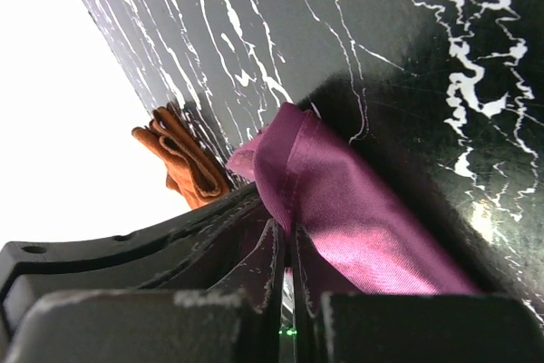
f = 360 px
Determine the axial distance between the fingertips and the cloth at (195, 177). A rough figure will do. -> 15 centimeters
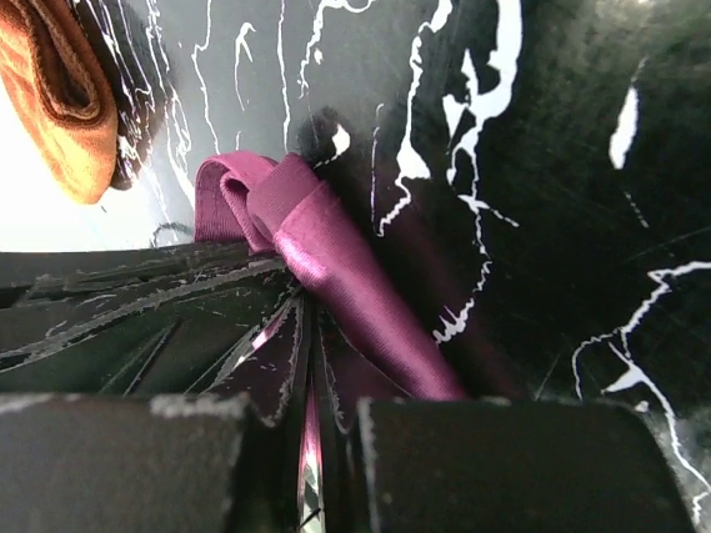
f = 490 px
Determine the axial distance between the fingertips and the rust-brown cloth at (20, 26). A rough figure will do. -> 14 centimeters
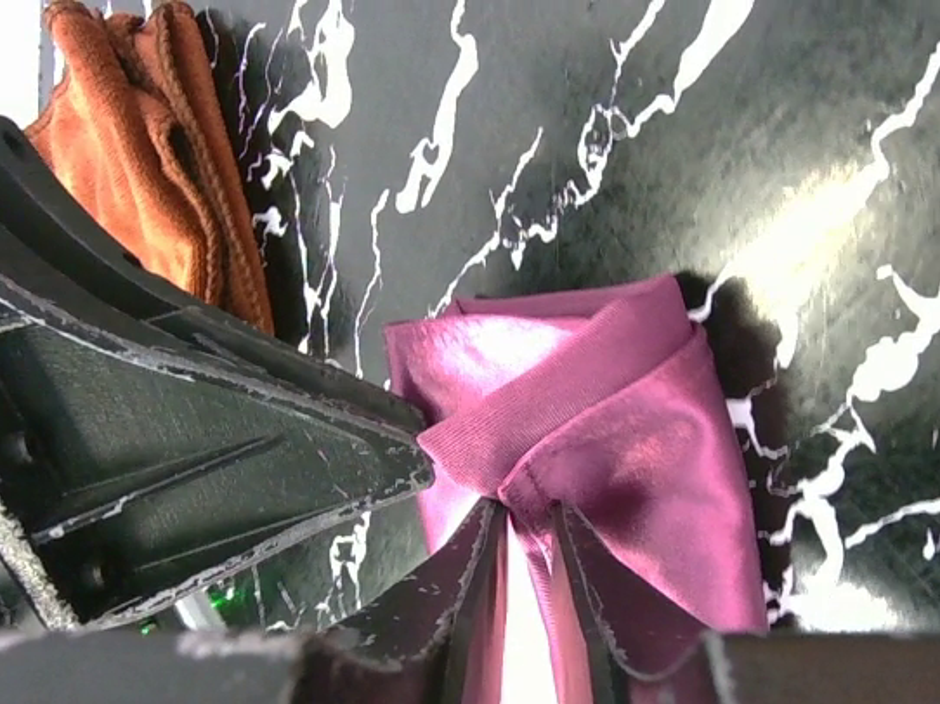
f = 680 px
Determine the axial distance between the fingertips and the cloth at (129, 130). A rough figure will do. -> 14 centimeters
